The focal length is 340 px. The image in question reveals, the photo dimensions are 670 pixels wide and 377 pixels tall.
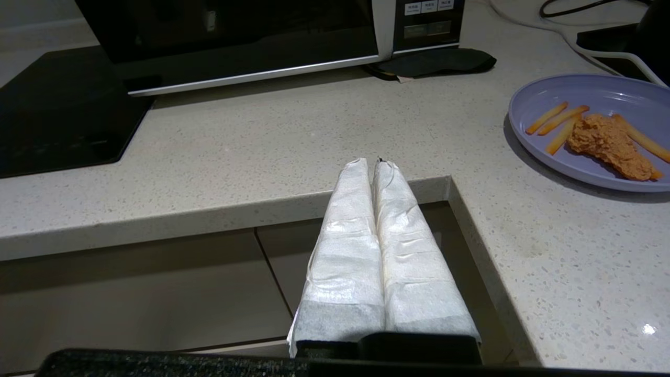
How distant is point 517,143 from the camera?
34.6 cm

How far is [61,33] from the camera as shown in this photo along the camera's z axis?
73.1 cm

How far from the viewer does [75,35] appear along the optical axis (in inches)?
28.88

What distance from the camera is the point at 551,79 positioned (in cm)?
39.3

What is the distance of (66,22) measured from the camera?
723 millimetres
